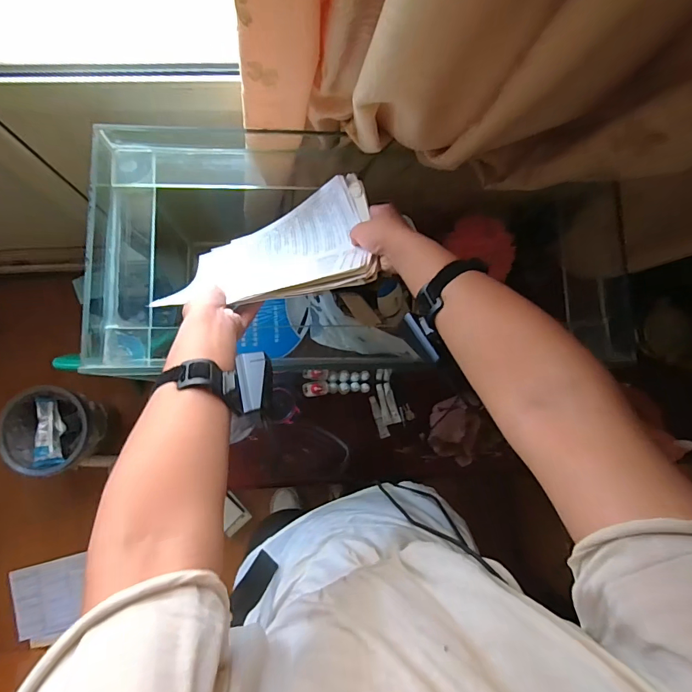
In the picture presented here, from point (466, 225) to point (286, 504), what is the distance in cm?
100.9

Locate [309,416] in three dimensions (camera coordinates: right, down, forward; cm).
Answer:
(-8.4, 16.1, 93.8)

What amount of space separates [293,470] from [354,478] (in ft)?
0.479

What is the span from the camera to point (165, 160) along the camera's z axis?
60.4 centimetres

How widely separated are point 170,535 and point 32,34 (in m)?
0.921

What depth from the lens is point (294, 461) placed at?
948 millimetres

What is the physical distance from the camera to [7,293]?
1.347m

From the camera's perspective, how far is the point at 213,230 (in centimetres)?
96.8

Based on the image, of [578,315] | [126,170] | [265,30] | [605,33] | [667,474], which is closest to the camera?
[667,474]

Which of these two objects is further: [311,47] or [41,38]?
[41,38]

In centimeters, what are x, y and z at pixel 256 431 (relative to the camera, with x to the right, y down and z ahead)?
(-20.4, 19.4, 92.3)

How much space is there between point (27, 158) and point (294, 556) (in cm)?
83.0

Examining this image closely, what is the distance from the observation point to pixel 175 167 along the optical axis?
604 mm

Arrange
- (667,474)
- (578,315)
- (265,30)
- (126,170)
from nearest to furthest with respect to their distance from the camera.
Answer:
(667,474) < (265,30) < (126,170) < (578,315)

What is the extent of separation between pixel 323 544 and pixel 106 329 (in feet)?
1.369

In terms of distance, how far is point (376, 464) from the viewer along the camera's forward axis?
0.963m

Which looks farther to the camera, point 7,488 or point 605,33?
point 7,488

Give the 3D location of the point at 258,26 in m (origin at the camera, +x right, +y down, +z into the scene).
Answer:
(-0.082, -0.300, 0.390)

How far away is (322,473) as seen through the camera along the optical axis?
97.0 cm

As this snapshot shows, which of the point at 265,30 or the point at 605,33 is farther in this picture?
the point at 265,30

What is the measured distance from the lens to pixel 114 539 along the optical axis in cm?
25.8

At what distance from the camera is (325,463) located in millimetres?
959

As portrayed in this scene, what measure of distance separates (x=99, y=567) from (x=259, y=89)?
497mm
